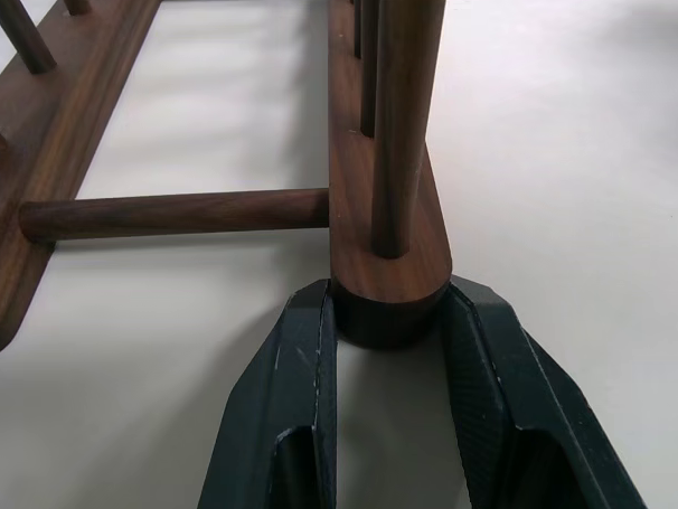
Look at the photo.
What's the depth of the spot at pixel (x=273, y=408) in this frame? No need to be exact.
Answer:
The camera is 6 centimeters from the spot at pixel (x=273, y=408).
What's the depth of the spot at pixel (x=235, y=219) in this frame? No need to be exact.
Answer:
The camera is 10 centimeters from the spot at pixel (x=235, y=219).
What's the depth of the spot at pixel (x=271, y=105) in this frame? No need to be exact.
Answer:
The camera is 16 centimeters from the spot at pixel (x=271, y=105).
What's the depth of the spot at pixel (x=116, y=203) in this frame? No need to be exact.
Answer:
The camera is 11 centimeters from the spot at pixel (x=116, y=203).
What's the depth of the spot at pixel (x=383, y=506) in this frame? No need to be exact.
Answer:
The camera is 8 centimeters from the spot at pixel (x=383, y=506).
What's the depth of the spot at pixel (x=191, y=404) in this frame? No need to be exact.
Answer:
The camera is 9 centimeters from the spot at pixel (x=191, y=404).
